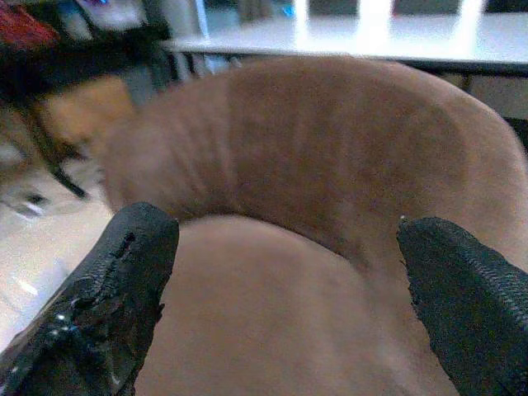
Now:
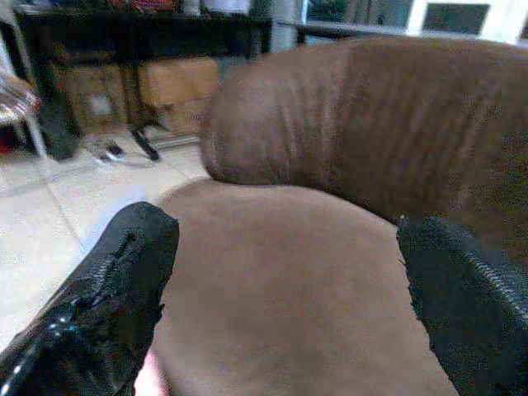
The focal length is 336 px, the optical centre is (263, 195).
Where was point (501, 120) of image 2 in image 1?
[361, 138]
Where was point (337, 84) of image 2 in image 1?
[222, 117]
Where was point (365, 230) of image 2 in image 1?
[278, 253]
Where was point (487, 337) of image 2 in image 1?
on the gripper
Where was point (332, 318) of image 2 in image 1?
[247, 365]
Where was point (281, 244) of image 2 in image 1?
[198, 297]
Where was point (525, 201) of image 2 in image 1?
[389, 214]
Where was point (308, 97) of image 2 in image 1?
[199, 135]
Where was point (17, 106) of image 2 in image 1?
out of view
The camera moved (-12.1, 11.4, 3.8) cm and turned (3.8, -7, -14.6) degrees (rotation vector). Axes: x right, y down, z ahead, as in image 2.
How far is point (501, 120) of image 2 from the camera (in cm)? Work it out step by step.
Match in image 1: (361, 138)
Lens distortion: small
Without the rotation = (361, 138) rotated by (-3.8, 7, 14.6) degrees = (415, 191)
Shift in x = 415 - 501 = -86 px
Pixels from centre = 415 - 263 = 152 px
Depth = (focal length * move right - pixels from centre * move ahead) / shift = (336 * (-12.1) - 152 * 3.8) / (-86) = (-4065.6 - 577.6) / (-86) = -4643.2 / (-86) = 54.0 cm
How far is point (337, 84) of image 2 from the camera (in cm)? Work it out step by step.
Match in image 1: (222, 117)
Lens distortion: small
Without the rotation = (222, 117) rotated by (-3.8, 7, 14.6) degrees = (281, 138)
Shift in x = 281 - 337 = -56 px
Pixels from centre = 281 - 263 = 18 px
Depth = (focal length * move right - pixels from centre * move ahead) / shift = (336 * (-12.1) - 18 * 3.8) / (-56) = (-4065.6 - 68.4) / (-56) = -4134 / (-56) = 73.8 cm
